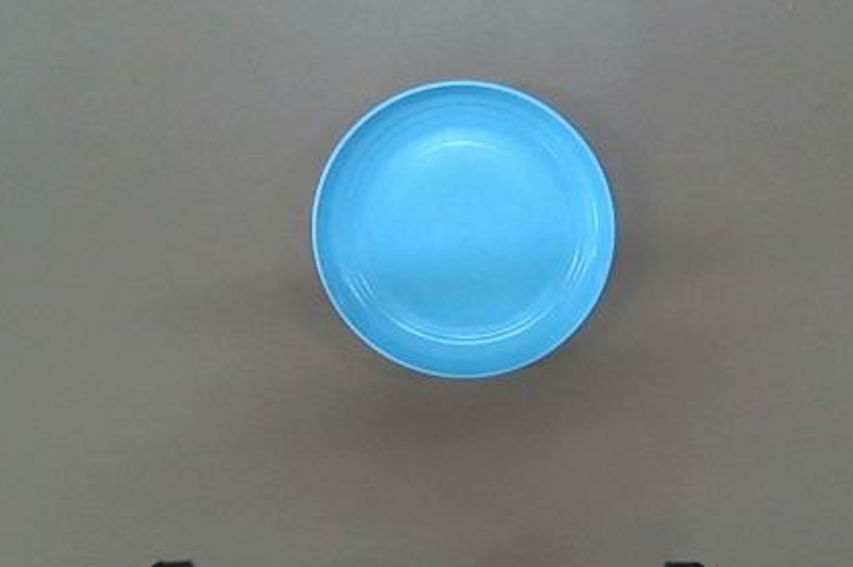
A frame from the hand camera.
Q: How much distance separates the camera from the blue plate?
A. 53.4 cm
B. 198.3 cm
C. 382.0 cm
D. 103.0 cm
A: A. 53.4 cm
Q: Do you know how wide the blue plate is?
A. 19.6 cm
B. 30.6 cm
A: A. 19.6 cm
